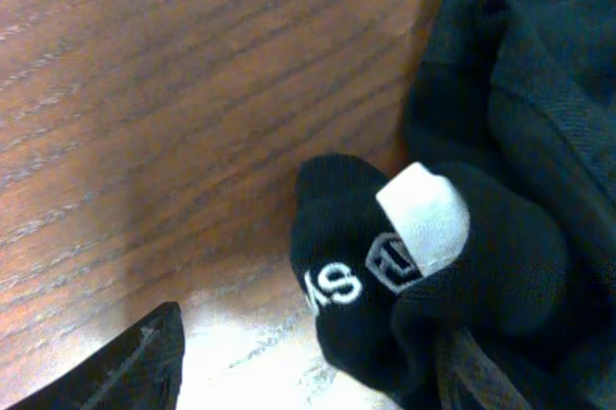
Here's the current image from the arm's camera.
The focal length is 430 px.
In the left-right direction, the black garment seen at 577,119 is displaced from the claw by 5.7 cm right.
Relative to where the jaws point in the wrist view, the black garment seen at 577,119 is 4.5 cm up.
In the wrist camera view, aligning the jaws with the white label seen at 425,215 takes a move of 2.4 cm right and 2.9 cm up.
Moving straight along its axis, the tool tip reaches the level of the black garment seen at 577,119 after 1.7 cm.
